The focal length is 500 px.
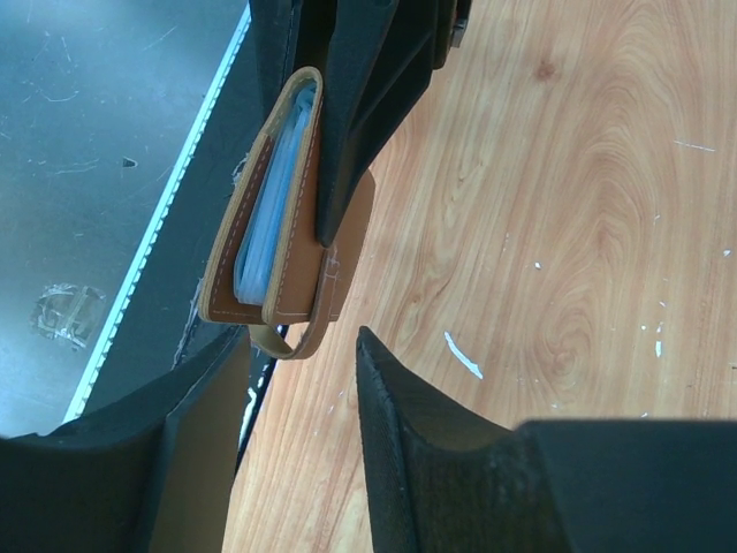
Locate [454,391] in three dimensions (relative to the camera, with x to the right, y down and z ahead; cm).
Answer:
(5.0, 6.8, 30.1)

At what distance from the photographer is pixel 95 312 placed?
0.34 metres

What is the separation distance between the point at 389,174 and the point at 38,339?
0.28 meters

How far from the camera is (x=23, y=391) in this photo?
33.3cm

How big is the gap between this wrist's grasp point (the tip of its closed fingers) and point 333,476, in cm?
17.7

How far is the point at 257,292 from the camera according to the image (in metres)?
0.14

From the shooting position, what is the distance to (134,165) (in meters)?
0.38

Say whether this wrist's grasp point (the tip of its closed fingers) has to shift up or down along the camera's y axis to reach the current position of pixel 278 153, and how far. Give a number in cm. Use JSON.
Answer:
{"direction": "up", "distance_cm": 5.5}

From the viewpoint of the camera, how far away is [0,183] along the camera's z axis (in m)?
0.39

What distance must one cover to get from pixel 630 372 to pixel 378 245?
0.16m

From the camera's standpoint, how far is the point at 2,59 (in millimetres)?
441

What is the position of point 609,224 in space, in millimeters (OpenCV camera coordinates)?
(147, -32, 320)

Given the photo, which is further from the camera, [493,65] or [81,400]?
[493,65]

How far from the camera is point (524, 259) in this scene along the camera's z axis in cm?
31.9

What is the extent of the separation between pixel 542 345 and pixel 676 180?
0.13 meters

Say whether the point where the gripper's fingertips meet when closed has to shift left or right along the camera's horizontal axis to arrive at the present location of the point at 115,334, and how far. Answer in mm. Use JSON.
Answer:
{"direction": "left", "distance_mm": 159}

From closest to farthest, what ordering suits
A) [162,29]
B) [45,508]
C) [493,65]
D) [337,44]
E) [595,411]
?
[45,508], [337,44], [595,411], [493,65], [162,29]

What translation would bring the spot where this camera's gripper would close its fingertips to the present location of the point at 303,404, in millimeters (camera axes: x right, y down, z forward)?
(-20, 62, 161)

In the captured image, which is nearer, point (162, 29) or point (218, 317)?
point (218, 317)

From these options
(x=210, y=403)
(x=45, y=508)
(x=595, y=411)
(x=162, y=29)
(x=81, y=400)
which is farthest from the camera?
(x=162, y=29)

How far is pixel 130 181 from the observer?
1.230 feet

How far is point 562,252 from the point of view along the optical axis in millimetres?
318

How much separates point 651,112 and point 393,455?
351 millimetres

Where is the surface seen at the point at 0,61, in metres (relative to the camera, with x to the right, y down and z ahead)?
(-0.355, -0.208, 0.440)

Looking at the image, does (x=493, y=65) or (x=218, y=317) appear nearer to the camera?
(x=218, y=317)

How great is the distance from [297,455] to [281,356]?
147mm

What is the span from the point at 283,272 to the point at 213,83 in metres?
0.31
